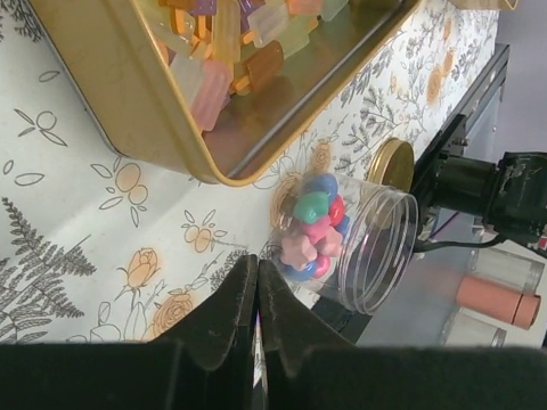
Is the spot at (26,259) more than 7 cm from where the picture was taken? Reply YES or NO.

YES

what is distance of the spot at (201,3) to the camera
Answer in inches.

Roughly 6.7 in from the viewpoint.

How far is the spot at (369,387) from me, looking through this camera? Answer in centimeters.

That's 3.2 cm.

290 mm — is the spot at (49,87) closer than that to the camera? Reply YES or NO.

YES

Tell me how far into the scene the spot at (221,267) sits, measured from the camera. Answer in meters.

About 0.249 m from the camera.

